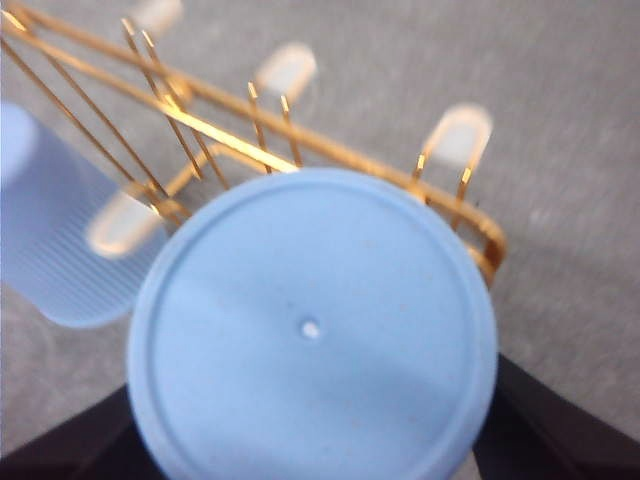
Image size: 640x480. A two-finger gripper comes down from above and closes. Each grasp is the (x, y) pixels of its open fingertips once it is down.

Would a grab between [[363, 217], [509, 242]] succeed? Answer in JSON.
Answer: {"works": false, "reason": "blocked"}

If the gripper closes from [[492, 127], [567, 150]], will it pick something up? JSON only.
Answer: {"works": false, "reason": "misses"}

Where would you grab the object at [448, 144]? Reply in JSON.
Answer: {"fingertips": [[402, 167], [496, 197]]}

